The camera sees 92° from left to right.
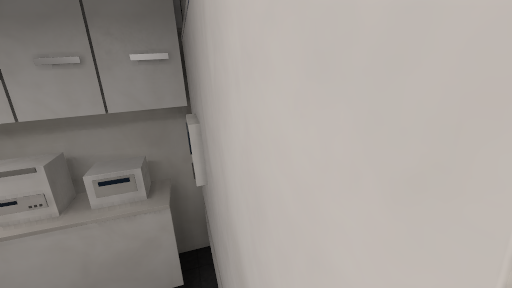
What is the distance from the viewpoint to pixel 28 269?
1.937m

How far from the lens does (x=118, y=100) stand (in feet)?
6.896

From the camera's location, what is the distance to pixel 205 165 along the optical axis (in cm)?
155.9

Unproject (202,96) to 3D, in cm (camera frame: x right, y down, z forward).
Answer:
(-23.0, -20.4, 106.8)

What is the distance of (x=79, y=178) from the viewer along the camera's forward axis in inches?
99.67

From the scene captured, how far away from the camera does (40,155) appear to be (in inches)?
86.13

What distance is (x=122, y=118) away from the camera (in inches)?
98.46

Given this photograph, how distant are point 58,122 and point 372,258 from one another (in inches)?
115.95

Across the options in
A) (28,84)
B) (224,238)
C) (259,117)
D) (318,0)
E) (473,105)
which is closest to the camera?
(473,105)

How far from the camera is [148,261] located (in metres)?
2.216

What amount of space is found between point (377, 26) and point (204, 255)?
3.311 meters

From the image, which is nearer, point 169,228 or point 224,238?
point 224,238

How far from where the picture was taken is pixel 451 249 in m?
0.096

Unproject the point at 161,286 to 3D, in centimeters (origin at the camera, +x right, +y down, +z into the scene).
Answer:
(-88.2, 133.0, 232.3)

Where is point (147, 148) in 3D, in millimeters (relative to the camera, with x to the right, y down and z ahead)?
(-1155, 48, 2649)

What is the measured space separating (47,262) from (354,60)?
105.64 inches

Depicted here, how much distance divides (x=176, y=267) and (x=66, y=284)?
86.5 cm

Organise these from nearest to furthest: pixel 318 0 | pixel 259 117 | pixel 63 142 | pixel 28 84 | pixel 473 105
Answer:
1. pixel 473 105
2. pixel 318 0
3. pixel 259 117
4. pixel 28 84
5. pixel 63 142

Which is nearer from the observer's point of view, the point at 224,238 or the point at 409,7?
the point at 409,7

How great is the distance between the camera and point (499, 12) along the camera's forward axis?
72mm

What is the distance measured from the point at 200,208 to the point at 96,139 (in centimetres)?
134.5

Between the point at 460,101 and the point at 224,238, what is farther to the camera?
the point at 224,238

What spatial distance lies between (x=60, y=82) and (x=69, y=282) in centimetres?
163.1
